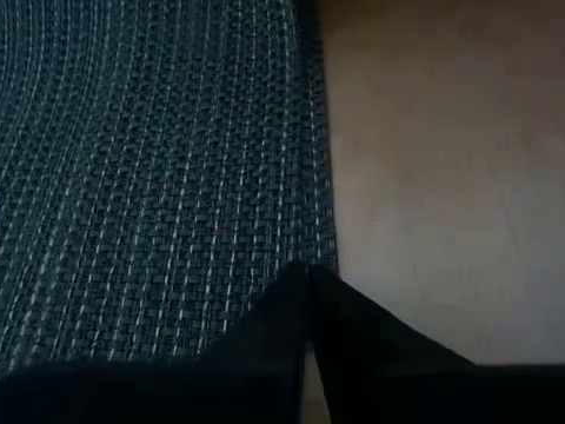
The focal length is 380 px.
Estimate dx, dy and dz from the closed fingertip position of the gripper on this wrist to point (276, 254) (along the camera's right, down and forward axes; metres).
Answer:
(-0.009, -0.008, 0.000)

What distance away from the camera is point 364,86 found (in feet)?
0.447

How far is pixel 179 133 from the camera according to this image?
0.436 ft

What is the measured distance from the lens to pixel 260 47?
0.142 m

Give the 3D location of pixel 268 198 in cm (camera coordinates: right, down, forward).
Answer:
(-0.4, -0.4, 11.8)

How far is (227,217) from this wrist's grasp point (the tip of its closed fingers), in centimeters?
3.1

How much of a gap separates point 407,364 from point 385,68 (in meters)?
0.112

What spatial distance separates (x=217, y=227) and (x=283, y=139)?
0.120 ft

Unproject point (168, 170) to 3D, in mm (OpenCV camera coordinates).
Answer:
(-38, -14, 128)

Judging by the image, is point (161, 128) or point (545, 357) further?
point (161, 128)

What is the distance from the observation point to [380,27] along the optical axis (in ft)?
0.481

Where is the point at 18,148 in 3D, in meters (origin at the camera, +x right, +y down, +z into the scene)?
(-0.098, -0.023, 0.138)

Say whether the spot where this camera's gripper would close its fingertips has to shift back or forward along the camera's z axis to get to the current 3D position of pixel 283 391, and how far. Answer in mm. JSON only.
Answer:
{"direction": "back", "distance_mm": 74}

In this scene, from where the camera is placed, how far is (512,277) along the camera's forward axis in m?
0.101

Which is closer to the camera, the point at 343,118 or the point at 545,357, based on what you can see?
the point at 545,357

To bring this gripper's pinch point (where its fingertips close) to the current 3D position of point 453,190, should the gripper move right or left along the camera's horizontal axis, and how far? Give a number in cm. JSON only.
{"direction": "right", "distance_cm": 4.4}

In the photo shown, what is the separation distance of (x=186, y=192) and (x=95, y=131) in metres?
0.046

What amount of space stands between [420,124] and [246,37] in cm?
7.2

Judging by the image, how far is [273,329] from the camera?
0.067m

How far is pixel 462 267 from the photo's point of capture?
0.105 meters

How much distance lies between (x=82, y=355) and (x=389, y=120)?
0.396 feet

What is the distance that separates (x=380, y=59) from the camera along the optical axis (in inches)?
5.53

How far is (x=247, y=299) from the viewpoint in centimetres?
10.7

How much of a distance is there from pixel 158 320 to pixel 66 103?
0.093m
